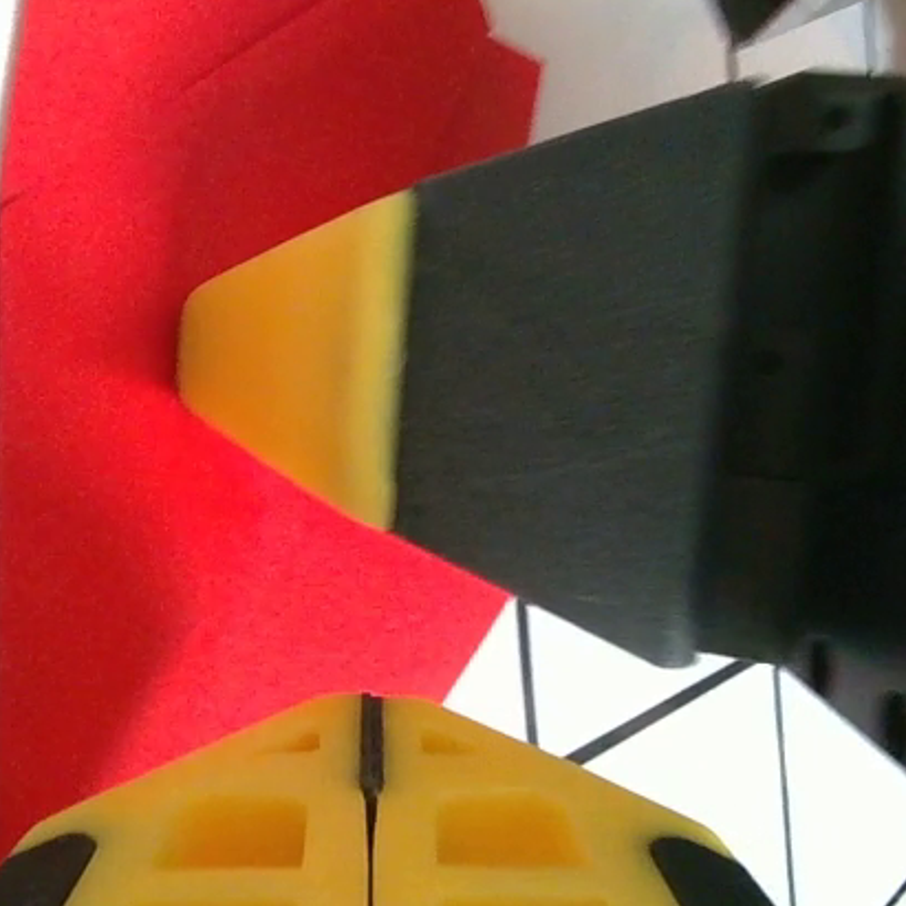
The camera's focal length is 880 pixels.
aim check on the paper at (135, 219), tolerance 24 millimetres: no
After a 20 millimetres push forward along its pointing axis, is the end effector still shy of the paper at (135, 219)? yes
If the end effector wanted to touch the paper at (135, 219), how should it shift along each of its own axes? left 31 millimetres, up 45 millimetres and forward 45 millimetres
